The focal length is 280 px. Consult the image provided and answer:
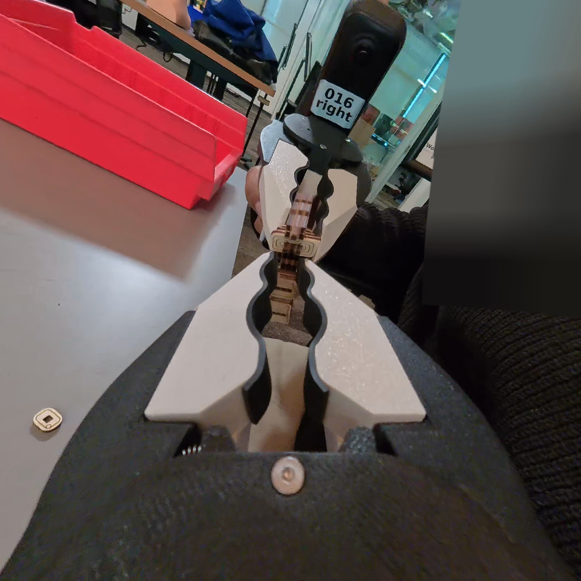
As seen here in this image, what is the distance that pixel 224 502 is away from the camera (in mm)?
48

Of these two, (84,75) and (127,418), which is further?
(84,75)

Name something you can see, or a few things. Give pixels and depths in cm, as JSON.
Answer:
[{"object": "dark sleeve", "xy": [536, 403], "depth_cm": 15.3}, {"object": "table", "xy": [68, 277], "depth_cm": 21.4}, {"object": "red bin", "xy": [105, 97], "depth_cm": 28.4}]

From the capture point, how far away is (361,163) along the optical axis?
0.770ft

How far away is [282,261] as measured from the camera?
147mm

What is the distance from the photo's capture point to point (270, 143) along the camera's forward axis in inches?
7.83

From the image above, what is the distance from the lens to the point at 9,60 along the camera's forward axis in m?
0.27

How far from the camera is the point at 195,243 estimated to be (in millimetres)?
323

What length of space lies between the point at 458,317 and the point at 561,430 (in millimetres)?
98

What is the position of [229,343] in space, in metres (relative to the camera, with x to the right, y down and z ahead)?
(-0.018, 0.016, 0.083)

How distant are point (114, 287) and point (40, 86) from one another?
241mm

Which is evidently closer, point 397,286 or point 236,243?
point 236,243

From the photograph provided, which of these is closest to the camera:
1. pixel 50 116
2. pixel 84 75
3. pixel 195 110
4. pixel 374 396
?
pixel 374 396

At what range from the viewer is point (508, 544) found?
0.141ft

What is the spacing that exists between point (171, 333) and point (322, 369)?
0.155ft

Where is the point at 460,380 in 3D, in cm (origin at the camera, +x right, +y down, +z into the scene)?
(13.1, 6.9, 21.4)

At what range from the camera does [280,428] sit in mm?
210

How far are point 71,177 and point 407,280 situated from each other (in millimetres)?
424
